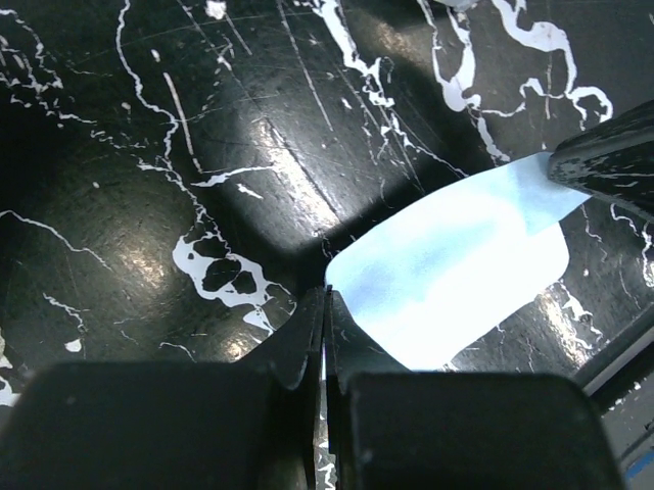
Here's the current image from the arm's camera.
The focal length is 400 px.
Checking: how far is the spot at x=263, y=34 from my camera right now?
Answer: About 14.4 cm.
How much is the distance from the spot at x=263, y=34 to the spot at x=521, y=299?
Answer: roughly 17.0 cm
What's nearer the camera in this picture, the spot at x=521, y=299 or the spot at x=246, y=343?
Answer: The closer one is the spot at x=246, y=343.
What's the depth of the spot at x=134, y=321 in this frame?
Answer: Estimated at 15.8 cm.
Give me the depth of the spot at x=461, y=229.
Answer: It's 16.5 cm away.
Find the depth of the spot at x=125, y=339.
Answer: 15.8 cm, roughly.
